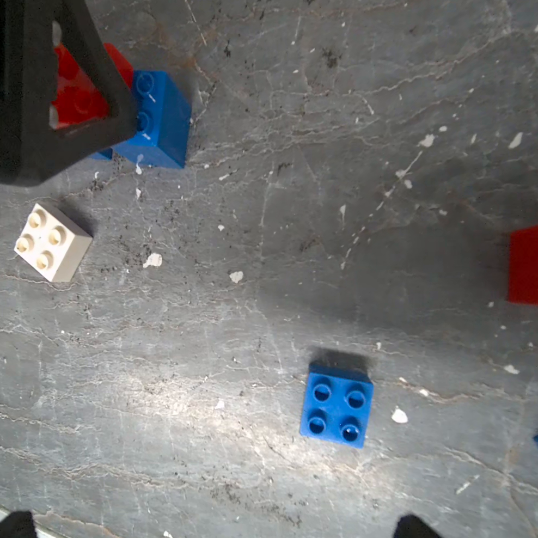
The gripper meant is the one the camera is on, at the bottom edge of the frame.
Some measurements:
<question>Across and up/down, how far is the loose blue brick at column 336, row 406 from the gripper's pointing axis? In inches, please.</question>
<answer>2.3 right / 1.1 down</answer>
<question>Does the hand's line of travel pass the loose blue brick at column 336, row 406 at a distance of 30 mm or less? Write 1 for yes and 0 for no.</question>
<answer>0</answer>
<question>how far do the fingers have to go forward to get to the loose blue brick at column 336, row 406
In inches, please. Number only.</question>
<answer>3.3</answer>
